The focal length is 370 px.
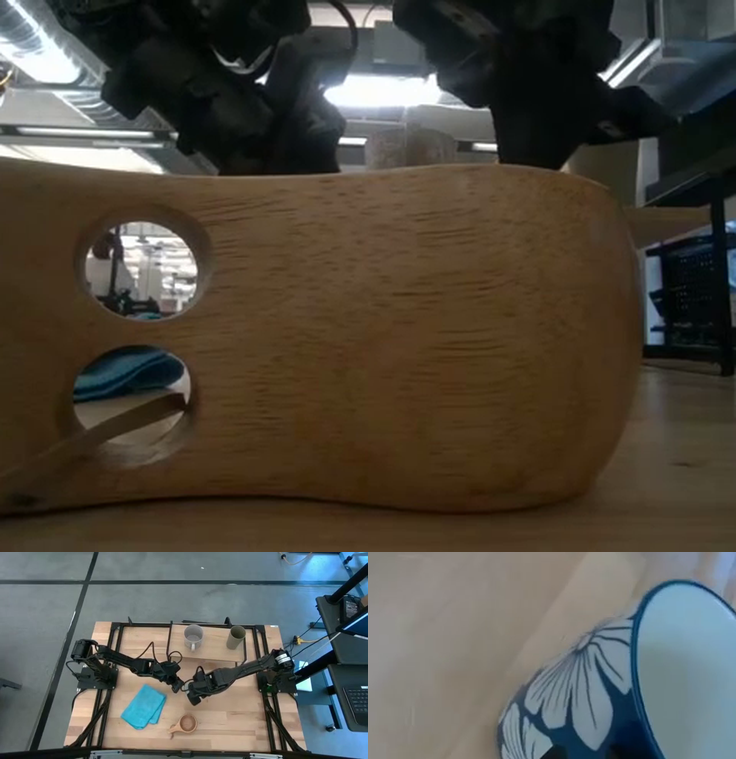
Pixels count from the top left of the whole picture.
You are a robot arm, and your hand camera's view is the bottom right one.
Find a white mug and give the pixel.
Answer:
(677,705)

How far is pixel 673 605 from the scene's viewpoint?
0.125 metres

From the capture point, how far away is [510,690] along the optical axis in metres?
0.199

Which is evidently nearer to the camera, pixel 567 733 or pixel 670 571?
pixel 567 733

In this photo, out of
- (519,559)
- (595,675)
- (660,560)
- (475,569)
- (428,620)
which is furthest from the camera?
(660,560)

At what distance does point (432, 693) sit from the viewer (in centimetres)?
17.3

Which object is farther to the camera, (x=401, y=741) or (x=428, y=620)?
(x=428, y=620)

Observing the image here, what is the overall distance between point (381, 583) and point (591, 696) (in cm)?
12.5

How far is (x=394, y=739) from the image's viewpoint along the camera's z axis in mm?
156

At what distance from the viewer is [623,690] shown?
0.316ft

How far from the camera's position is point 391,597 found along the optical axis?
17.8 centimetres

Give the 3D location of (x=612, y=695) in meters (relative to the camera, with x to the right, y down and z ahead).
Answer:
(0.017, 0.011, 0.100)

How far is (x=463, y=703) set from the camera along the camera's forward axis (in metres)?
0.180

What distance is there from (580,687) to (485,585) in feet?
0.399

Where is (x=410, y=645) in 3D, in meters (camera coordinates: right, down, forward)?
(-0.068, -0.004, 0.175)

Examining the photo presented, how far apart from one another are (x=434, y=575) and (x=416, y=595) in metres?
0.016

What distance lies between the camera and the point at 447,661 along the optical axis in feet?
0.601

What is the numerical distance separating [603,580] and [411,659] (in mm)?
158
